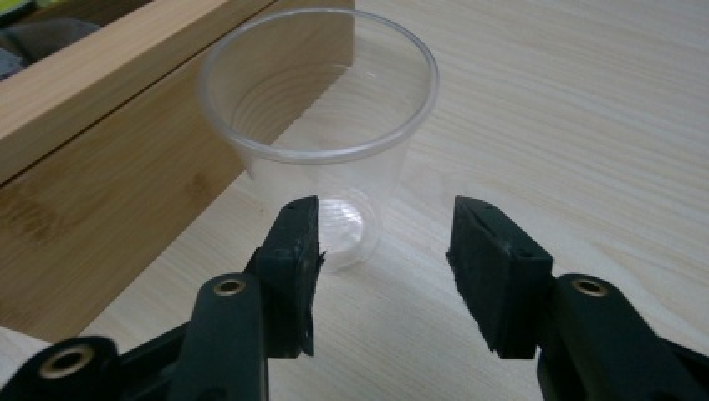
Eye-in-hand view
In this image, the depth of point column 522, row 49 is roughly 27.7 centimetres.
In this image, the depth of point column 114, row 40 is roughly 12.6 centimetres.
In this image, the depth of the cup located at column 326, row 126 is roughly 22.7 centimetres.
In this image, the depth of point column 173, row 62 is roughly 13.5 centimetres.
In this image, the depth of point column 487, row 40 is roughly 28.2 centimetres.
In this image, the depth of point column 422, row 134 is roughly 22.3 centimetres.
